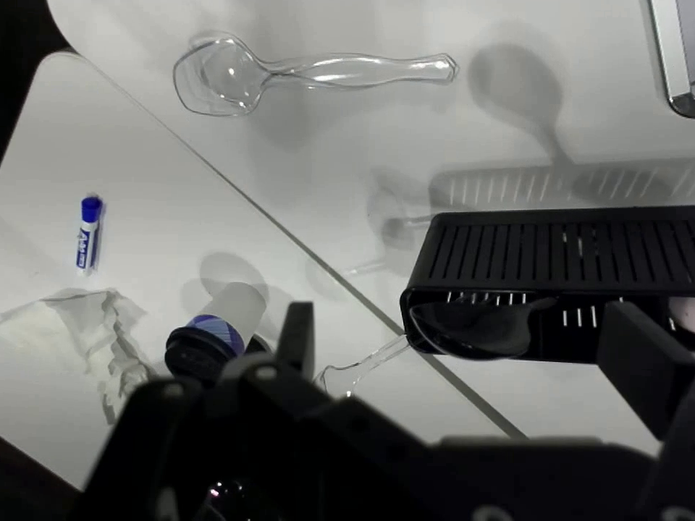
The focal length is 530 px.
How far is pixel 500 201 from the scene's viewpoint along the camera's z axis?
432 millimetres

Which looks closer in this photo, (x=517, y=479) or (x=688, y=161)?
(x=517, y=479)

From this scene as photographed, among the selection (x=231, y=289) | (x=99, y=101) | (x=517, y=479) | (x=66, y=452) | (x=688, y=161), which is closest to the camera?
(x=517, y=479)

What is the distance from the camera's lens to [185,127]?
0.489m

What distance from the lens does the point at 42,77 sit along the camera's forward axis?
1.675ft

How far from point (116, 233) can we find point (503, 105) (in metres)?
0.448

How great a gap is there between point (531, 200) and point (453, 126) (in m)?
0.087

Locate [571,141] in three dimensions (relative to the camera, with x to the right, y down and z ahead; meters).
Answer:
(0.164, -0.087, 0.388)

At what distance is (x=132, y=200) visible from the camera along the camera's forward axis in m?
0.571

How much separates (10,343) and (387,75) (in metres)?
0.765

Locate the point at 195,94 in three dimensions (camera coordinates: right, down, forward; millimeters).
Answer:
(-132, -144, 463)

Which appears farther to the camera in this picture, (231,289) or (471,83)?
(231,289)

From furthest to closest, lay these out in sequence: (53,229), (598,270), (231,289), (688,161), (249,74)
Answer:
1. (53,229)
2. (231,289)
3. (249,74)
4. (688,161)
5. (598,270)

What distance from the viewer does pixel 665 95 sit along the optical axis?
1.142 feet

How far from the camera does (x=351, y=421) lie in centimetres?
9.2

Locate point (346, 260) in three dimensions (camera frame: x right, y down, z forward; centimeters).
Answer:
(-0.1, 0.0, 52.1)

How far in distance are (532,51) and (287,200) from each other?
246 millimetres

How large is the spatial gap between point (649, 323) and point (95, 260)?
64.5cm

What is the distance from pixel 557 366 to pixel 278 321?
0.302m

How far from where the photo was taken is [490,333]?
28.3cm

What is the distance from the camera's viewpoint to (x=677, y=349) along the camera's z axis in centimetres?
12.6

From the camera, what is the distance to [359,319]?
0.565 metres

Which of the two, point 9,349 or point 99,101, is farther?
point 9,349
